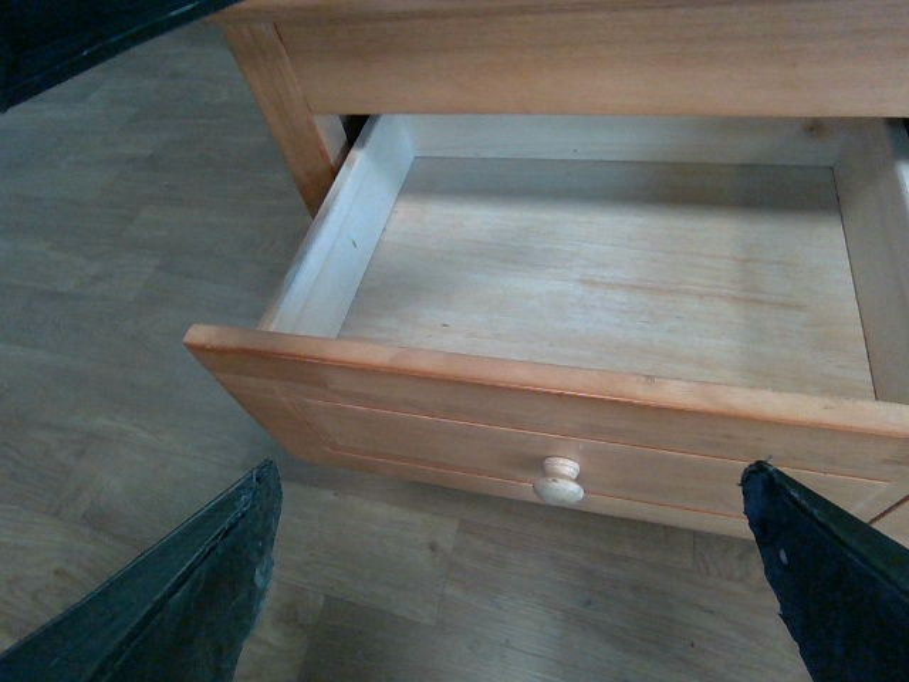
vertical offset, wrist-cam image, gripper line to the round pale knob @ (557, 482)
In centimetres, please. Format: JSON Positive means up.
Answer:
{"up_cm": -12.2}
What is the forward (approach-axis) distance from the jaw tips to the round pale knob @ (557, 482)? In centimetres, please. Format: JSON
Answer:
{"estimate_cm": 12.7}
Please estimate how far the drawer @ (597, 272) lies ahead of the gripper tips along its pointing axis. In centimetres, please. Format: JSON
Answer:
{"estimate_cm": 29.3}
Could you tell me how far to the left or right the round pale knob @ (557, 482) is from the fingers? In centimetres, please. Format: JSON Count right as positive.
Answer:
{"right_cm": 4.1}
